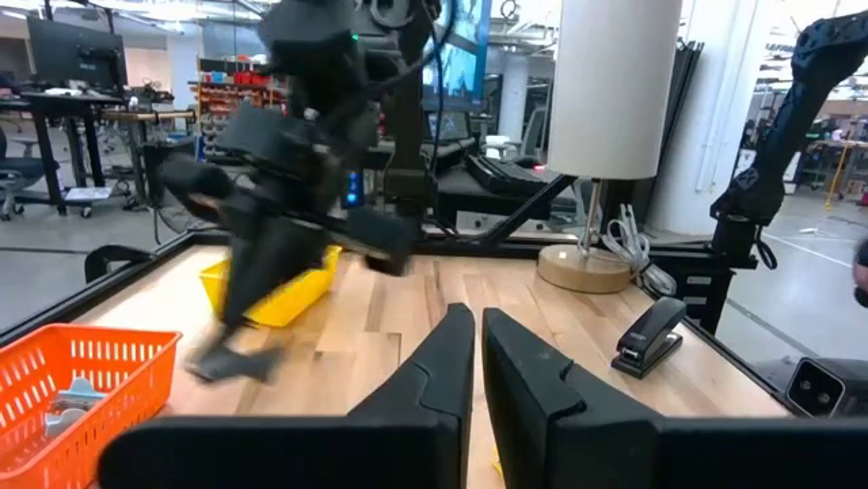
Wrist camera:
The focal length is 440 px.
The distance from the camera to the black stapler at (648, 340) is 42.7 centimeters.
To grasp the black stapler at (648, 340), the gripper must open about 4.6 centimeters.
